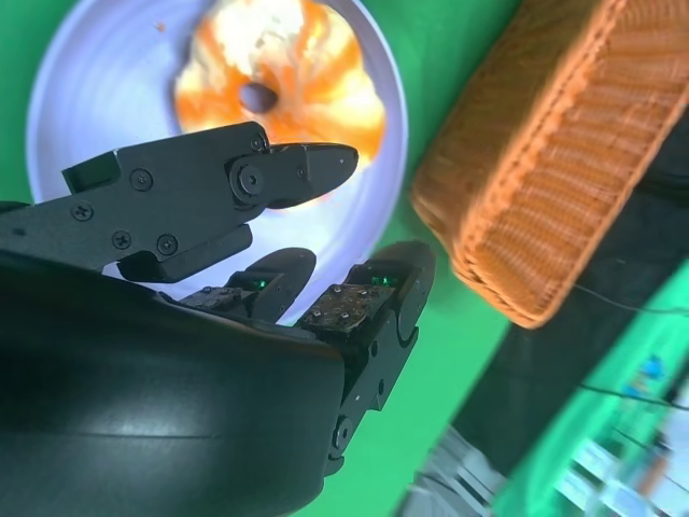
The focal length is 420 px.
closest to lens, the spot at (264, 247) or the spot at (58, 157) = spot at (58, 157)
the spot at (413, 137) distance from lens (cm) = 31
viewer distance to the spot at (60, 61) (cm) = 16
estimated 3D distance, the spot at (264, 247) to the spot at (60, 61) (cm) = 14
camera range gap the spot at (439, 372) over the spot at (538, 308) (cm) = 11
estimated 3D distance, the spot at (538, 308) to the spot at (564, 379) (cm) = 45
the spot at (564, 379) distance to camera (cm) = 73
